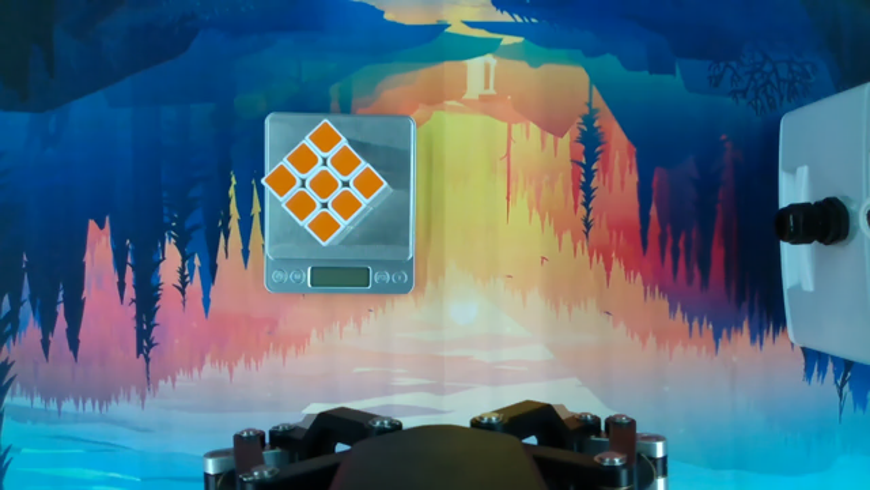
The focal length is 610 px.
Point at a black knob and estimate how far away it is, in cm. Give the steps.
Position in the image: (810, 222)
Edge pixels: (812, 203), (812, 242)
Span in pixels = 242 − 203 = 39 px
True span ≈ 2.4 cm
Depth = focal length × true span / span in pixels = 610 × 2.4 / 39 = 37.5 cm
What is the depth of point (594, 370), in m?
0.455
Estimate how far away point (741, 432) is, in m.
0.455
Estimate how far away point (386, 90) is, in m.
0.449
